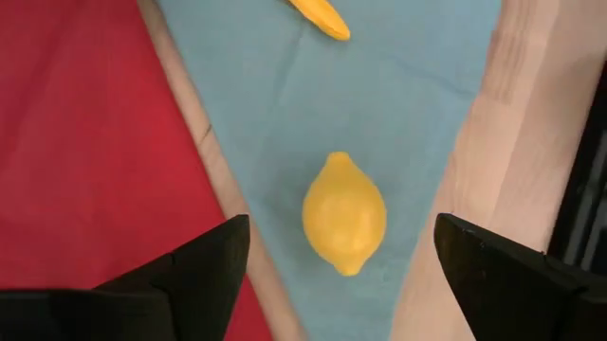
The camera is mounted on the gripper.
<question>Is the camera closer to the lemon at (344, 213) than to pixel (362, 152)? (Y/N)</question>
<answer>Y</answer>
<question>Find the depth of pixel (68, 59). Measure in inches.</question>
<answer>Around 6.5 in.</answer>
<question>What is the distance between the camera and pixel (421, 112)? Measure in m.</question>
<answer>Approximately 0.191 m.</answer>
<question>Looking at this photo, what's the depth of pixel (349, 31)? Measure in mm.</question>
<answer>Roughly 187 mm from the viewpoint.</answer>
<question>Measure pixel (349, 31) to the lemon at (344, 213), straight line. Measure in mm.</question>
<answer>Around 113 mm.</answer>
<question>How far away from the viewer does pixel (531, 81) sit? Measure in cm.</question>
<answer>It's about 20.7 cm away.</answer>
